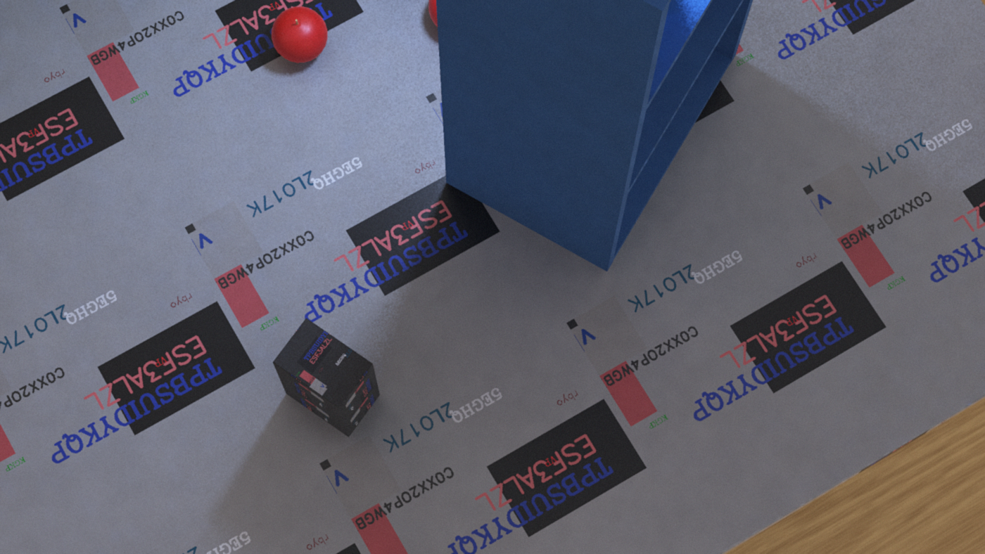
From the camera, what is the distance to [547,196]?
213.7cm

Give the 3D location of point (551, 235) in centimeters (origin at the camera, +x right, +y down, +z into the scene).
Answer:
(7.0, -4.9, 225.6)

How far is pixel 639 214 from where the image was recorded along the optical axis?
227.2 cm

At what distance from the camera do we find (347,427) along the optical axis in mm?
2161

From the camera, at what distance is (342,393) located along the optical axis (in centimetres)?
206.4

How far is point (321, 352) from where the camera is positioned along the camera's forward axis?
207.7 cm

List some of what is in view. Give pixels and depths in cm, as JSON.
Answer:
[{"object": "box", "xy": [327, 377], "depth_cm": 206.9}]

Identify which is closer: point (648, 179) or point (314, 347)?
point (314, 347)

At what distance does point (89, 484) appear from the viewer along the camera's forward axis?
218.5 cm

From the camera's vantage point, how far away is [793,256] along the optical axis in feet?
7.442

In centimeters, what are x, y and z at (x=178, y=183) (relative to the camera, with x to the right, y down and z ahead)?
(-37.8, -11.3, 229.2)

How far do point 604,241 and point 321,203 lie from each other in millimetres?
357

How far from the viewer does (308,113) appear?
2.319m

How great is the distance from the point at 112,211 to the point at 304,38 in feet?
1.016

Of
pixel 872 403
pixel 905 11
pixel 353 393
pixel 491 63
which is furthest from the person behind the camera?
pixel 905 11

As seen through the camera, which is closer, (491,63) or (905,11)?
(491,63)

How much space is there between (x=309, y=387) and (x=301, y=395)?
8.9 cm

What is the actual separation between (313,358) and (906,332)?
2.306ft
